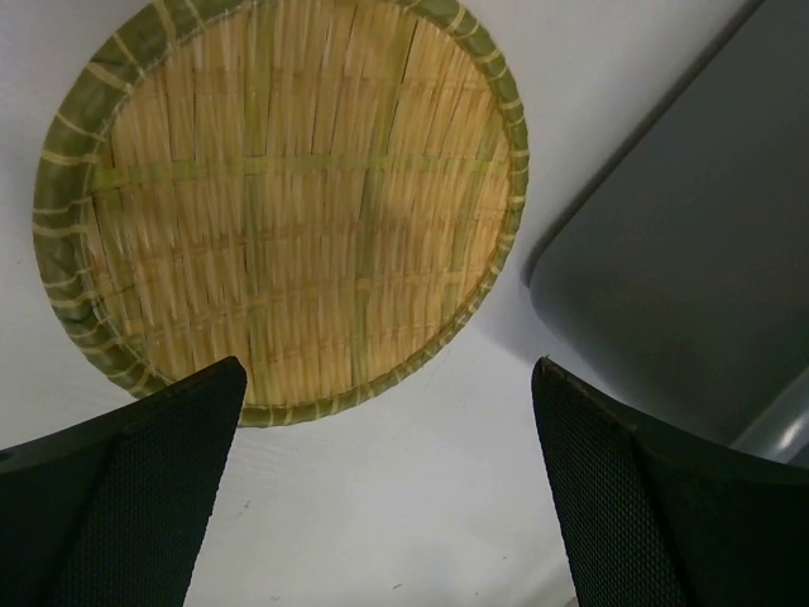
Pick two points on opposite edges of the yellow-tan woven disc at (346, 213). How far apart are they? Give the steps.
True size ≈ 17.3 cm
Endpoints: (33, 213), (521, 213)
Size in the image = 521 - 33 = 488 px
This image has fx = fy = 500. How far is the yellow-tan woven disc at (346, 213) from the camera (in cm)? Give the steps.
Distance from the camera = focal length * true size / size in the image = 500 * 17.3 / 488 = 17.7 cm
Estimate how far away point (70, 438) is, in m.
0.085
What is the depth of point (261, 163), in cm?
16.6
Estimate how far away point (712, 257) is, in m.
0.195
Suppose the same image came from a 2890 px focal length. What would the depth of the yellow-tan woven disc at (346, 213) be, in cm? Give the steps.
Distance from the camera = focal length * true size / size in the image = 2890 * 17.3 / 488 = 102.5 cm
